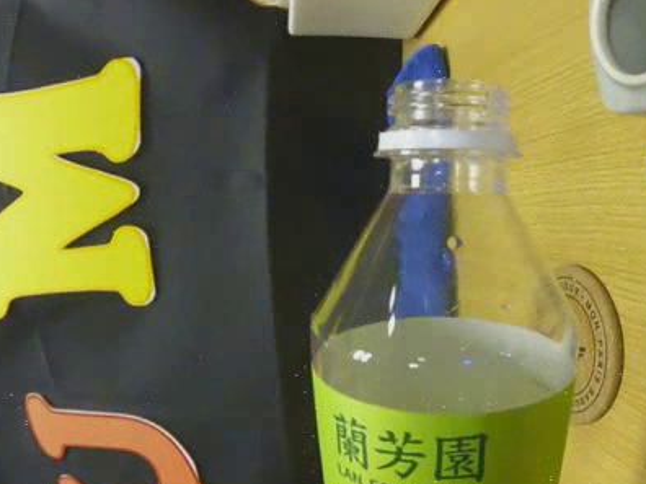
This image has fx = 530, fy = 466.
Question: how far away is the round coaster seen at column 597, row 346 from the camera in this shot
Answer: I'd say 0.235 m.

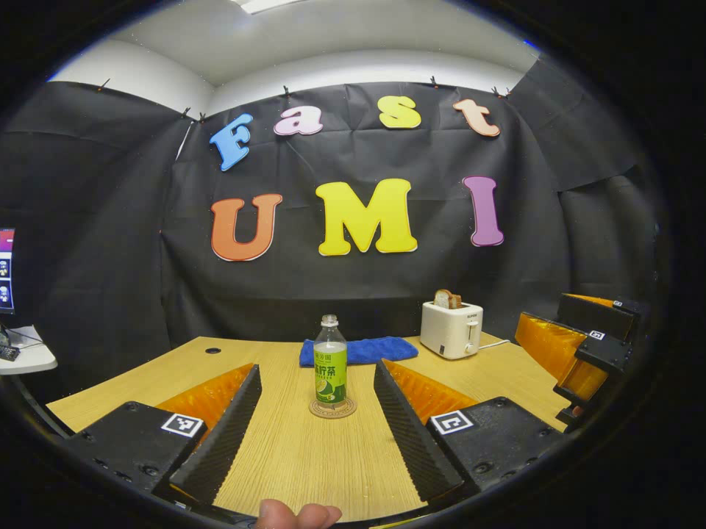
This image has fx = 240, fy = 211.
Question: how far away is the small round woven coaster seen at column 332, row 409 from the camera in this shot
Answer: I'd say 0.336 m.

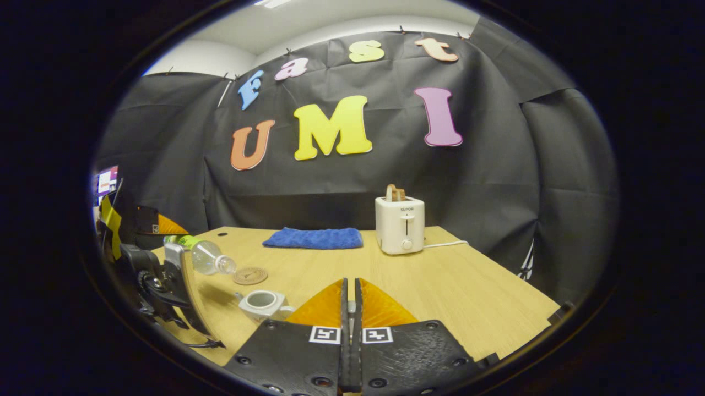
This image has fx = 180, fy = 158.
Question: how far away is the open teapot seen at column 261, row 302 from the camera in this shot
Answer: I'd say 0.184 m.

